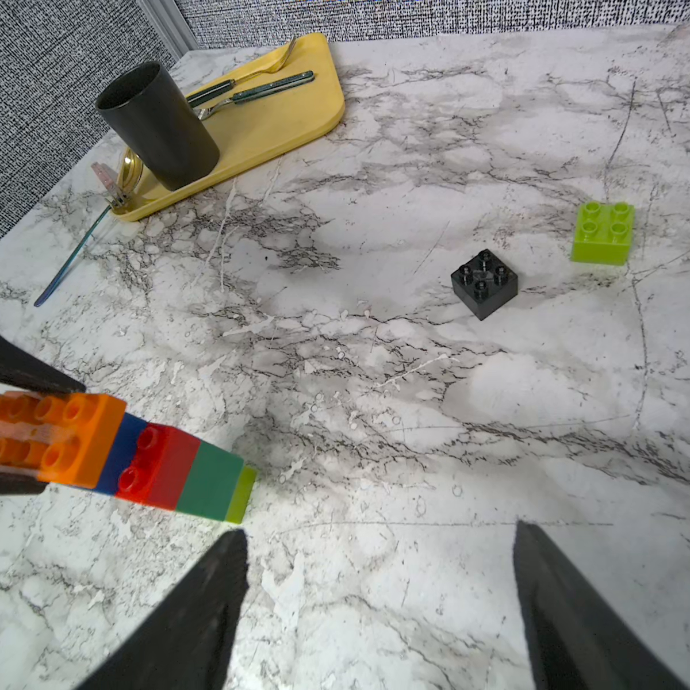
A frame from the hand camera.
Copying the photo's arrangement of the black lego brick near 485,281 and the lime brick near 604,223 onto a shelf, which side would the black lego brick near 485,281 occupy, left or right?
=> Left
Wiping the photo from its left edge toward its right edge, which gets reached sooner, the lime brick near 604,223 or the black lego brick near 485,281?
=> The black lego brick
